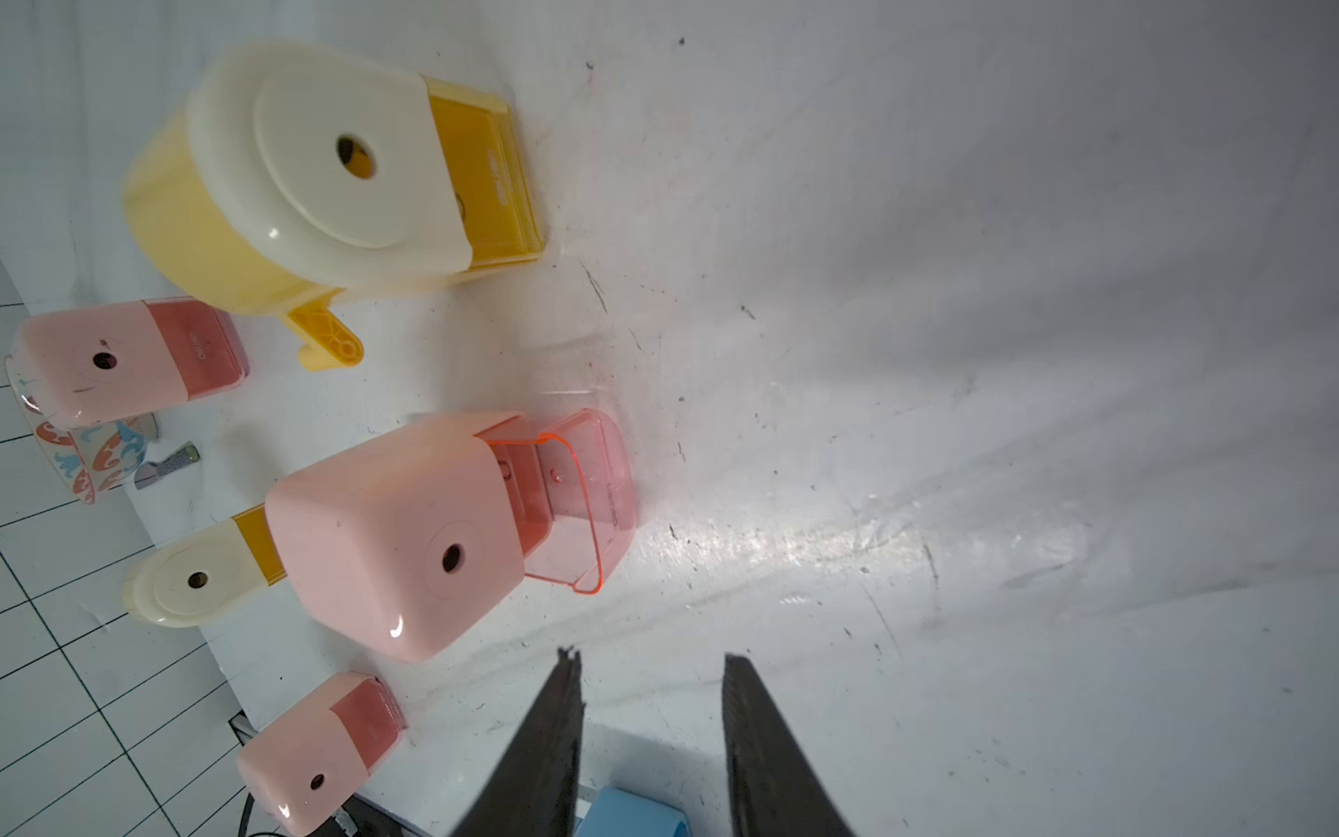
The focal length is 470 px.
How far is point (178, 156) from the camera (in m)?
0.096
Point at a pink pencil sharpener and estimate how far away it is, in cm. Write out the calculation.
Location: (304, 765)
Opposite edges: (290, 709), (359, 788)
Size in pixels = √((359 - 290)² + (788 - 709)²) = 105 px
Physical size ≈ 7.1 cm
Depth = focal length × physical size / size in pixels = 470 × 7.1 / 105 = 31.8 cm
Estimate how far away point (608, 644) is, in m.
0.214
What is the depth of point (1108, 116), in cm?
9.2
